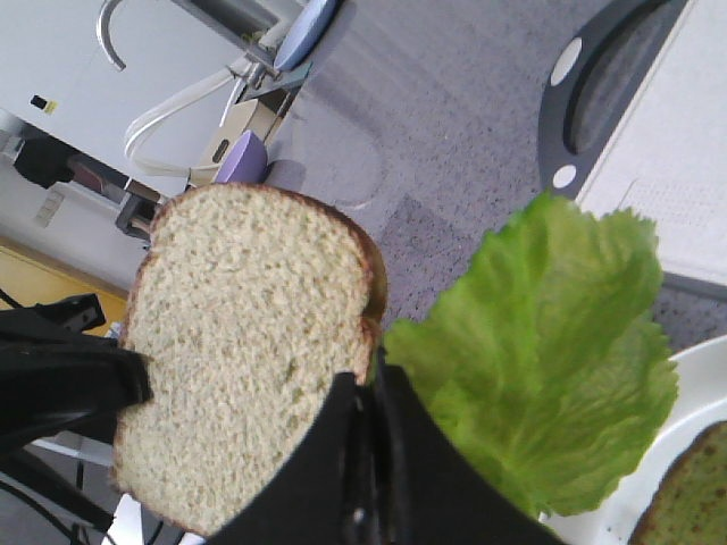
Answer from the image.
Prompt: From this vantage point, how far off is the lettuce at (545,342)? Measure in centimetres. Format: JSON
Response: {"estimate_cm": 13.9}

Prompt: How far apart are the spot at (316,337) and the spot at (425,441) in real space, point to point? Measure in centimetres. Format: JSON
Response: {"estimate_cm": 11.1}

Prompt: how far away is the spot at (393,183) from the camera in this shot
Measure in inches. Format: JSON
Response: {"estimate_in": 21.4}

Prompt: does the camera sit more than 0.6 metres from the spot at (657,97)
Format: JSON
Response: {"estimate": false}

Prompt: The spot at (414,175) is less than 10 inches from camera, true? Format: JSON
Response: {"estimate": false}

